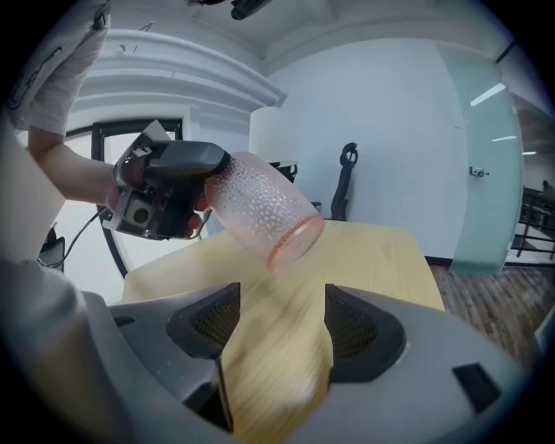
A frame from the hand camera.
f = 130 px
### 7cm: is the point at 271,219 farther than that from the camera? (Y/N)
Y.

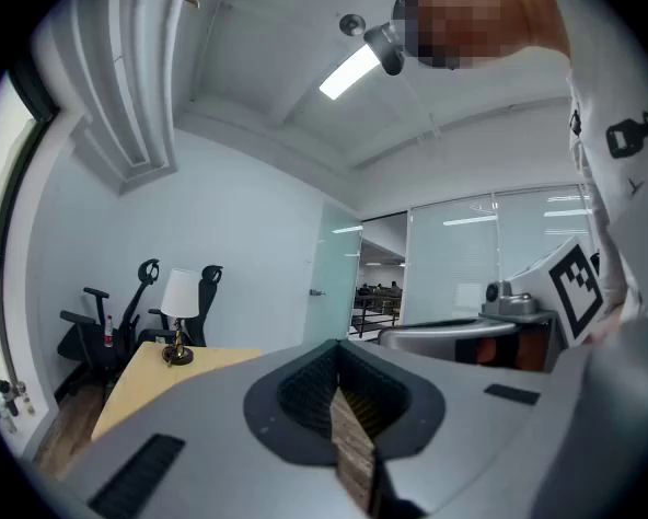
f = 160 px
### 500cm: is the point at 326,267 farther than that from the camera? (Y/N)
N.

